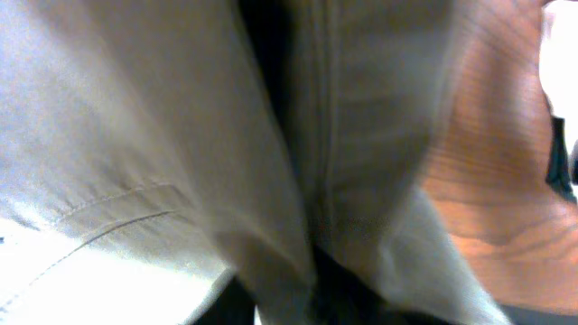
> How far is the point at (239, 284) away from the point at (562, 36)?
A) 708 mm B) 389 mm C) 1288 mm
B) 389 mm
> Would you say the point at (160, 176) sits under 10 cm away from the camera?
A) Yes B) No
B) No
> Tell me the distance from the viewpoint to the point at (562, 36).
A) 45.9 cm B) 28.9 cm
B) 28.9 cm
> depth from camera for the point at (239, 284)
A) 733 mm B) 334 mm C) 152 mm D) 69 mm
D) 69 mm
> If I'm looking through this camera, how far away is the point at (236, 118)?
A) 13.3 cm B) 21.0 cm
A) 13.3 cm
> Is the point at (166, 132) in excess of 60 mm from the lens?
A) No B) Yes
B) Yes
